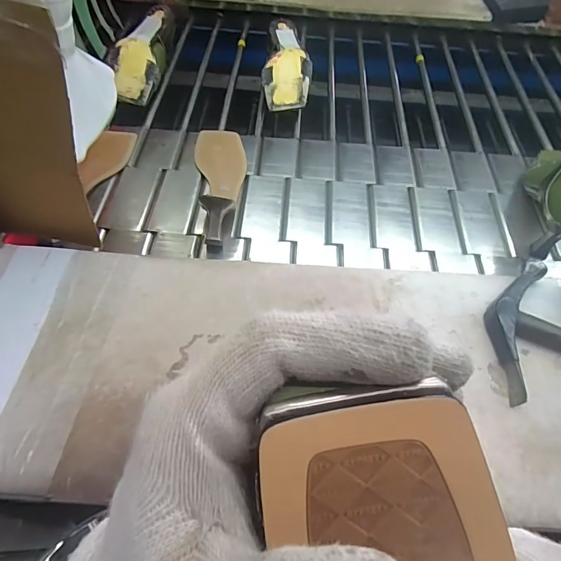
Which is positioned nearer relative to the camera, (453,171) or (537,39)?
(453,171)

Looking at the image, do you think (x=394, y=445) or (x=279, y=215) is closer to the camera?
(x=394, y=445)

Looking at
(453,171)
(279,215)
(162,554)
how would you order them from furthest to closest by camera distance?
1. (453,171)
2. (279,215)
3. (162,554)

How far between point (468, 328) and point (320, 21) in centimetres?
79.3

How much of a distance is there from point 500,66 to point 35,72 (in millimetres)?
900

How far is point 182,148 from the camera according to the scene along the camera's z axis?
629 millimetres

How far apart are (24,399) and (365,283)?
0.353 metres

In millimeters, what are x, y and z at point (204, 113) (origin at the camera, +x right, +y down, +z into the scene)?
(-195, -426, 991)

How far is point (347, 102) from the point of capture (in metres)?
0.998

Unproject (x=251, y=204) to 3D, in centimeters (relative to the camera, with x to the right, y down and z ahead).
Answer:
(-4.2, -11.1, 56.7)

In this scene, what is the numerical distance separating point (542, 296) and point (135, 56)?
0.716m

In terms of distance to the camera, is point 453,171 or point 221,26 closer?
point 453,171

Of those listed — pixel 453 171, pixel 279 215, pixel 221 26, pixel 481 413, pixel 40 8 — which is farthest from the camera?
pixel 221 26

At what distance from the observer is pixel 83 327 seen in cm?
39.0

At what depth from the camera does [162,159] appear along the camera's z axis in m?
0.613

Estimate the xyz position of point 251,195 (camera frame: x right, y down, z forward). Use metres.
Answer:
(-0.043, -0.126, 0.576)

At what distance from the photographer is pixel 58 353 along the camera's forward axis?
14.64 inches

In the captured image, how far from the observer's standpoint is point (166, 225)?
54.3 cm

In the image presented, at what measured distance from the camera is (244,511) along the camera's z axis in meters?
0.125

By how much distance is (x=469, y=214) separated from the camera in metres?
0.582

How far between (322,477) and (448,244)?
50.0 cm

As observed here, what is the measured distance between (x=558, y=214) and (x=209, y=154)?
0.489 metres

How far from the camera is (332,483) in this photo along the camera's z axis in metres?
0.123
